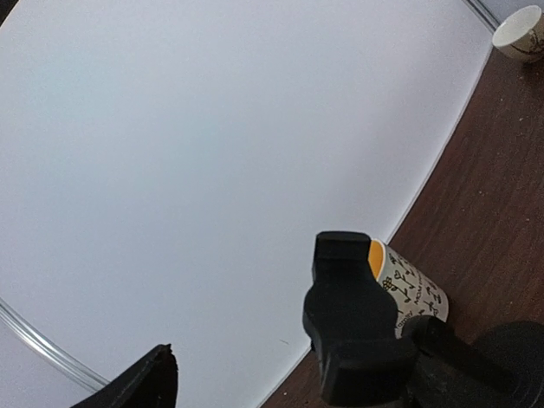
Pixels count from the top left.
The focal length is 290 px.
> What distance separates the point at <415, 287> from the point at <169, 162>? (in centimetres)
roughly 40.0 cm
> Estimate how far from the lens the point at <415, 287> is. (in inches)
roughly 9.9 in
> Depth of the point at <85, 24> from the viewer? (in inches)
roughly 16.5 in
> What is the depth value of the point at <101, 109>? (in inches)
roughly 17.3 in
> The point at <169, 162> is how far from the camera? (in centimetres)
roughly 45.8 cm
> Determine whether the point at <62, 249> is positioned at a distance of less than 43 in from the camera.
yes
